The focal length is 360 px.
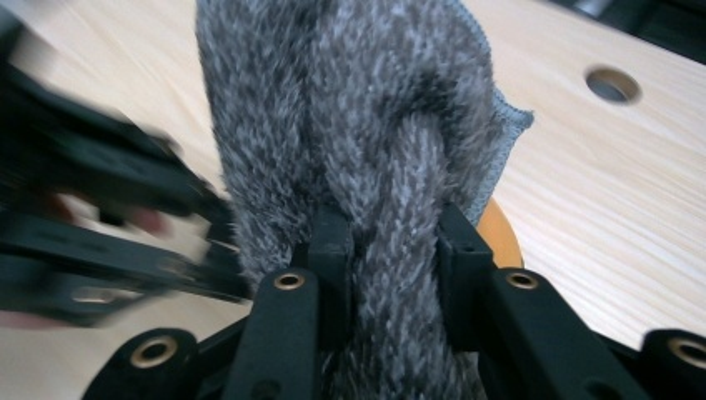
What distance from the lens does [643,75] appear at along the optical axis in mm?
349

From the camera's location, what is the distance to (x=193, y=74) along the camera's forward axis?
0.34m

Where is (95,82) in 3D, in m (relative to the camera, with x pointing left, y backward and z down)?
(0.240, -0.336, -0.110)

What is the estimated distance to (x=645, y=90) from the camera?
0.34 m

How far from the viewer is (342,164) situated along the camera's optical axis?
0.09 metres

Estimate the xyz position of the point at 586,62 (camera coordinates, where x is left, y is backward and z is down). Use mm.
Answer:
(-234, -358, -137)

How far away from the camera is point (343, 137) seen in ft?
0.28

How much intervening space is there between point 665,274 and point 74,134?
345 mm

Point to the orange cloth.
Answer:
[500, 239]

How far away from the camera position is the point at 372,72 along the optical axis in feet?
0.27

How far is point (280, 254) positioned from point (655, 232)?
292 millimetres

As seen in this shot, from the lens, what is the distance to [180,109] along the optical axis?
1.048 ft

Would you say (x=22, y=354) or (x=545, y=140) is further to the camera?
(x=545, y=140)

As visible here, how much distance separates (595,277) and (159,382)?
27.5 centimetres

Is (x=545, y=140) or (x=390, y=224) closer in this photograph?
(x=390, y=224)

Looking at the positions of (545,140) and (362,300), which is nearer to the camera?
(362,300)

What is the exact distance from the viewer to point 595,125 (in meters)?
0.31

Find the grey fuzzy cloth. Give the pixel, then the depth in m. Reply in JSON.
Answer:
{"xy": [350, 107], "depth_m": 0.085}
